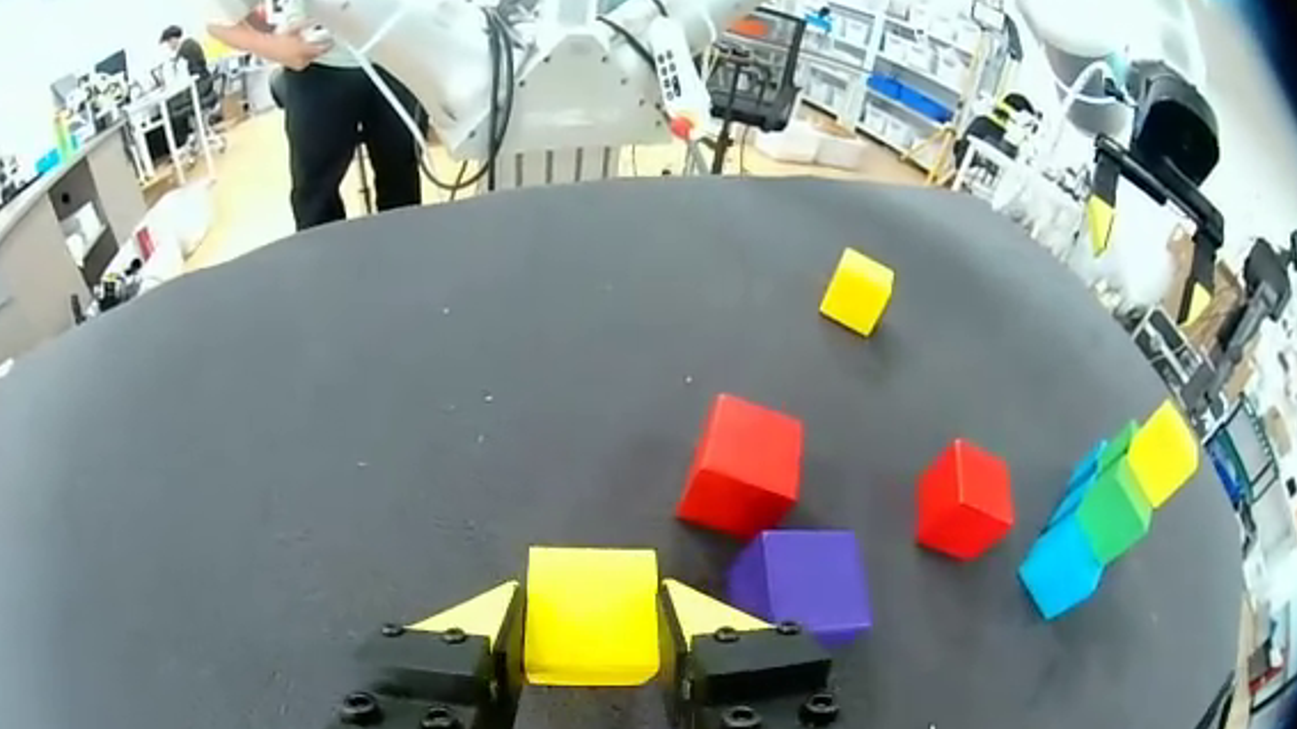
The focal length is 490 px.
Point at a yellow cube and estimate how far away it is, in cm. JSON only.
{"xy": [860, 289], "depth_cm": 21.6}
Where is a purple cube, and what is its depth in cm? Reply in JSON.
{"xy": [805, 578], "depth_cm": 11.0}
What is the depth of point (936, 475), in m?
0.157
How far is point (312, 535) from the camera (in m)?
0.136
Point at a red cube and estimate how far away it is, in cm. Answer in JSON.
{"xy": [743, 484], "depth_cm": 13.1}
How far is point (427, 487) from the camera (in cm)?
15.3
